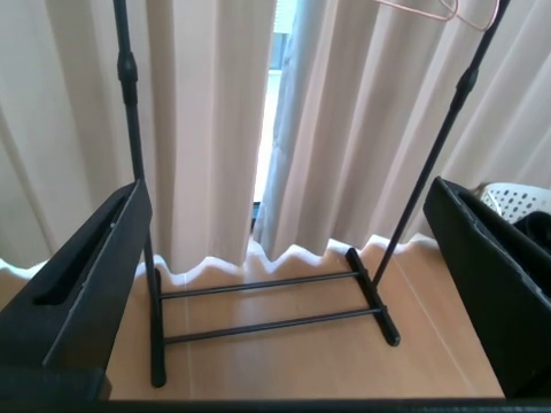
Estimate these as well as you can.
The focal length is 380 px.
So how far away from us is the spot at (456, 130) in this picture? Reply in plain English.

Measured from the camera, the spot at (456, 130) is 1.20 m away.

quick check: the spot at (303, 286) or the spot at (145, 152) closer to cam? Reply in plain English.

In the comparison between the spot at (303, 286) and the spot at (145, 152), the closer to the camera is the spot at (145, 152).

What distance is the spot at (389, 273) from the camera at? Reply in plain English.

Seen from the camera, the spot at (389, 273) lies at a depth of 1.47 m.

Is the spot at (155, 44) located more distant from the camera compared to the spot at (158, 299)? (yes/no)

no

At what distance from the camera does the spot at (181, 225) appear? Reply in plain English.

The spot at (181, 225) has a depth from the camera of 1.18 m.

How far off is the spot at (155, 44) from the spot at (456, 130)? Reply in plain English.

The distance of the spot at (456, 130) from the spot at (155, 44) is about 0.93 m.

